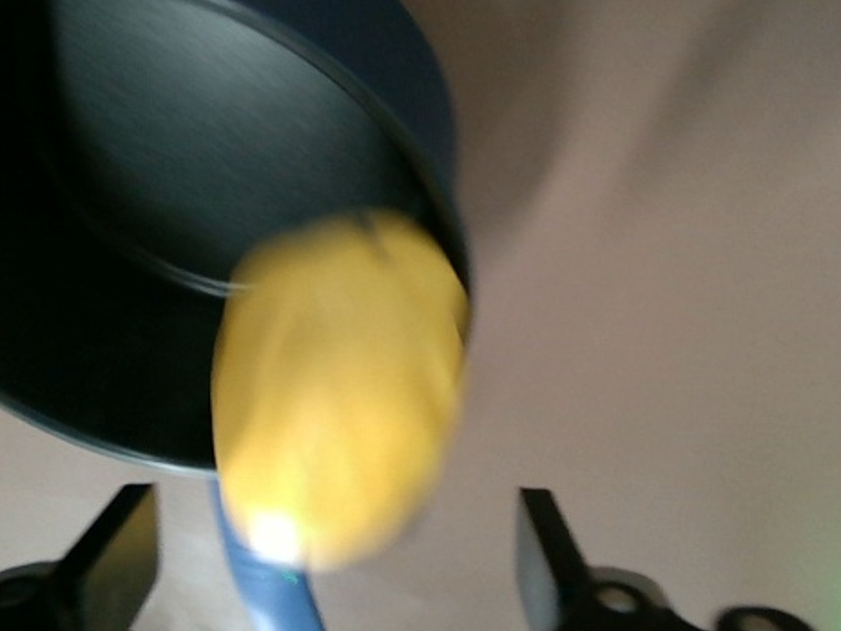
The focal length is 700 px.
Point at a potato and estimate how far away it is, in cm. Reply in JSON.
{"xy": [339, 388], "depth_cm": 16.9}
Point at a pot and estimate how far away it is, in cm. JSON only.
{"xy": [42, 234], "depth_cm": 25.4}
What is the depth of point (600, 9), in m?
0.213
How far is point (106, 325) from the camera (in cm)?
26.0
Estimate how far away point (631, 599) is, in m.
0.107
